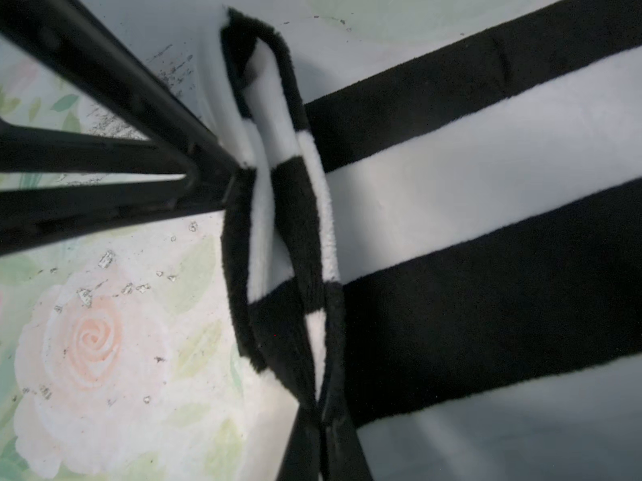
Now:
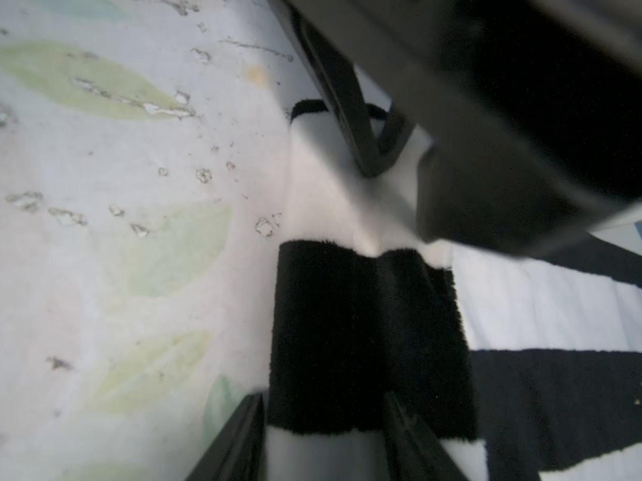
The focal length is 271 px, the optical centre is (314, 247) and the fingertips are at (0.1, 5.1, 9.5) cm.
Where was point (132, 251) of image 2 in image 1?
[171, 291]
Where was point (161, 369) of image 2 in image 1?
[201, 348]
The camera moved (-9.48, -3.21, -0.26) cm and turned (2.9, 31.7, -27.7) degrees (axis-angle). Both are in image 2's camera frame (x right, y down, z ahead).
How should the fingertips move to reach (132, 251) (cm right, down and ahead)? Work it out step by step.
Match in image 1: (171, 291)
Lens distortion: small
Without the rotation = (171, 291) rotated by (-2.9, -31.7, 27.7) degrees = (-155, 162)
Shift in x = -155 − 132 = -287 px
Pixels from centre = -155 − 314 = -469 px
Depth = (focal length × move right − pixels from centre × move ahead) / shift = (271 × (-9.48) − (-469) × (-0.26)) / (-287) = (-2569.08 − 121.94) / (-287) = -2691.02 / (-287) = 9.4 cm
Right of the camera = (x − centre x) × depth / focal length = (132 − 314) × 9.4 / 271 = -6.3 cm
Down from the camera = (y − centre y) × depth / focal length = (251 − 247) × 9.4 / 271 = 0.1 cm
Offset = (right, down, depth) − fingertips = (-6.3, 0.1, 9.4) − (0.1, 5.1, 9.5) = (-6.4, -5.0, -0.1) cm
Would the fingertips close on that exact spot? no
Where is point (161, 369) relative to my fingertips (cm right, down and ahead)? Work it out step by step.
Match in image 1: (201, 348)
Lens distortion: small
Without the rotation = (201, 348) rotated by (-2.9, -31.7, 27.7) degrees = (-145, 275)
Shift in x = -145 − 161 = -306 px
Pixels from centre = -145 − 314 = -459 px
Depth = (focal length × move right − pixels from centre × move ahead) / shift = (271 × (-9.48) − (-459) × (-0.26)) / (-306) = (-2569.08 − 119.34) / (-306) = -2688.42 / (-306) = 8.8 cm
Right of the camera ≈ -5.0 cm
Down from the camera ≈ 3.7 cm
Offset = (right, down, depth) − fingertips = (-5.0, 3.7, 8.8) − (0.1, 5.1, 9.5) = (-5.1, -1.4, -0.7) cm
Would the fingertips close on that exact spot? no
